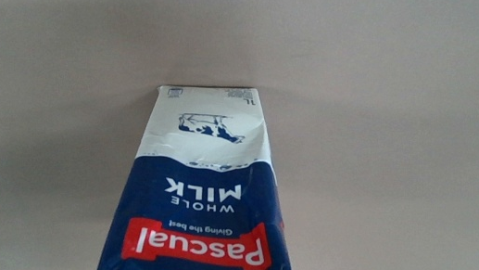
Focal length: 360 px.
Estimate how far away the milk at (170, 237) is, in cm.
13.9
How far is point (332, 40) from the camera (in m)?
0.264
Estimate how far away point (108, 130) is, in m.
0.291
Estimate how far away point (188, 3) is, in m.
0.247
